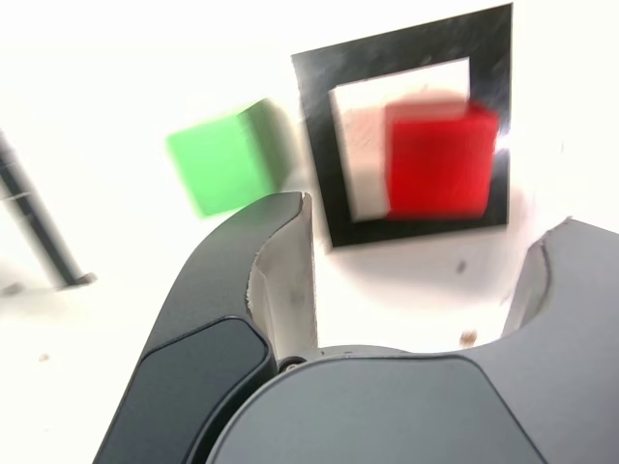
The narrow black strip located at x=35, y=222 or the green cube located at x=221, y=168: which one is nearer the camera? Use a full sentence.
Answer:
Looking at the narrow black strip located at x=35, y=222 and the green cube located at x=221, y=168, the camera sits closer to the green cube.
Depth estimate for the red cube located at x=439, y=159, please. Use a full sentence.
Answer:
From the lens, the red cube located at x=439, y=159 is about 0.150 m away.
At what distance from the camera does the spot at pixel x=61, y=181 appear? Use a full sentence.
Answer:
The z-distance from the camera to the spot at pixel x=61, y=181 is 0.222 m.
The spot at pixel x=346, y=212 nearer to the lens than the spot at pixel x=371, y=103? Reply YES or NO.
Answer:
NO
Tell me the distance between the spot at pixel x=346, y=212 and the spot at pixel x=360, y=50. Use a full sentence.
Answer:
The 3D distance between the spot at pixel x=346, y=212 and the spot at pixel x=360, y=50 comes to 0.081 m.
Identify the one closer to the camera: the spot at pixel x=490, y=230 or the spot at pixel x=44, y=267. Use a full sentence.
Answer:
From the camera's viewpoint, the closer of the spot at pixel x=490, y=230 and the spot at pixel x=44, y=267 is the spot at pixel x=490, y=230.
